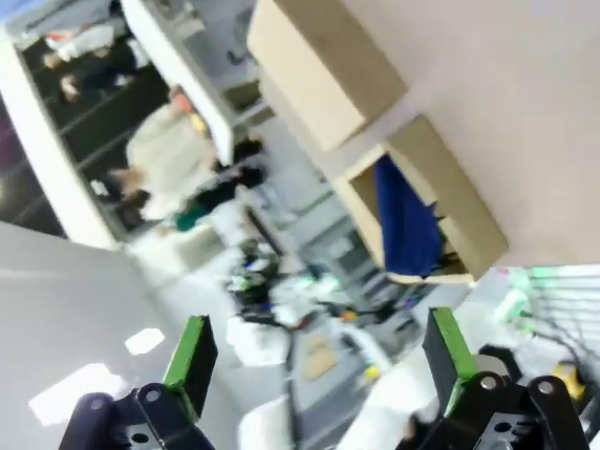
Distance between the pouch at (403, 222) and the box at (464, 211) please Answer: 0.103m
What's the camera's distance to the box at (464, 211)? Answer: 0.504m
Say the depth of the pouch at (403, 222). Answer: 0.578m
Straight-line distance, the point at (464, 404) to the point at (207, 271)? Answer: 5.479m
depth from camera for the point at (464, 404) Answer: 0.087m
